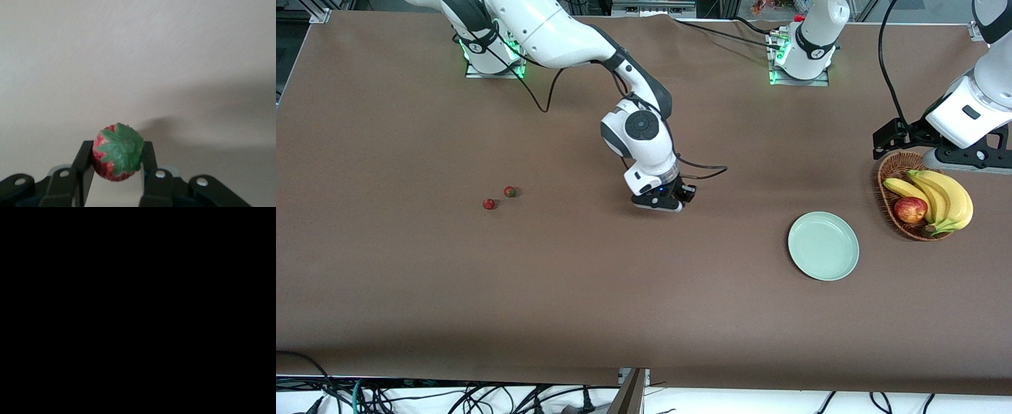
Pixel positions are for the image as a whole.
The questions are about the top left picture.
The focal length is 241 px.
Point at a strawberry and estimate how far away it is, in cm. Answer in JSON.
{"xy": [116, 153], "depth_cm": 13.8}
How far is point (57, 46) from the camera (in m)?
0.226
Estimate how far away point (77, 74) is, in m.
0.222
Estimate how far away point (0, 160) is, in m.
0.255
